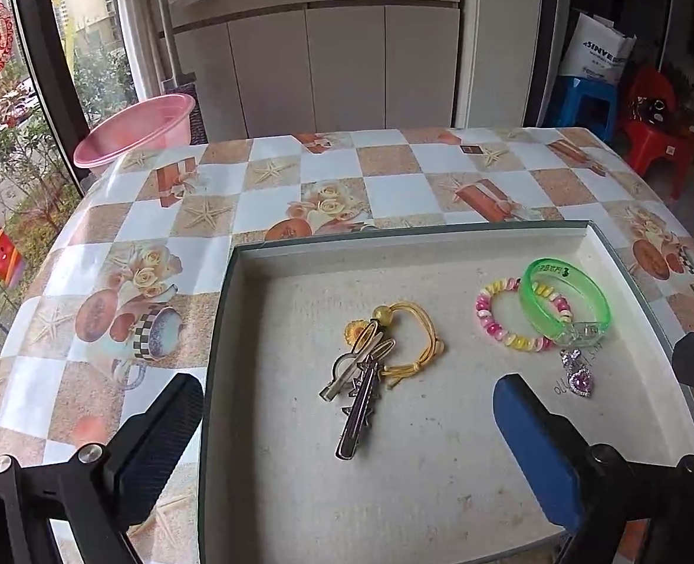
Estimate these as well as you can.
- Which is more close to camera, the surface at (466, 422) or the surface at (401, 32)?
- The surface at (466, 422).
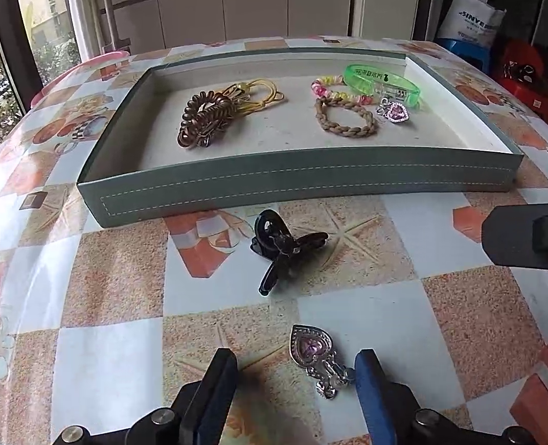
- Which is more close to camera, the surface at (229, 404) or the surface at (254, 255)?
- The surface at (229, 404).
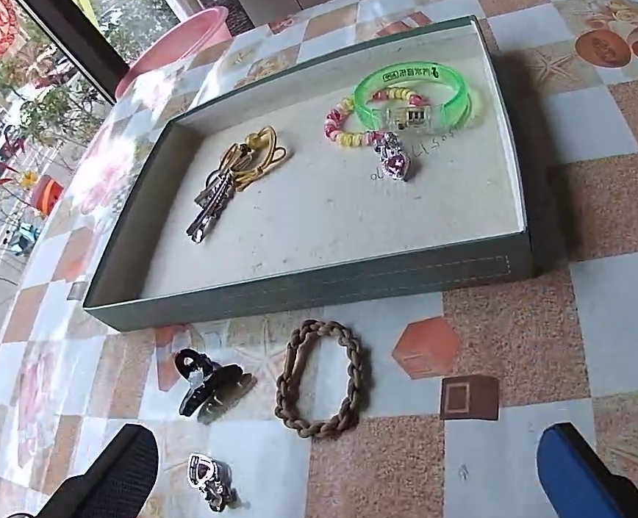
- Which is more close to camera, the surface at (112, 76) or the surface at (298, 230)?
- The surface at (298, 230).
